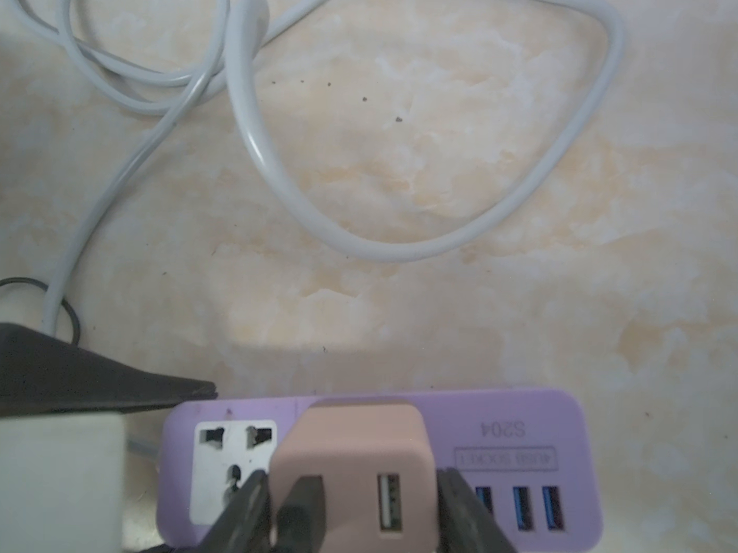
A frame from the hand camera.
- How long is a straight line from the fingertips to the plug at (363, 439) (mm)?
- Approximately 17 millimetres.
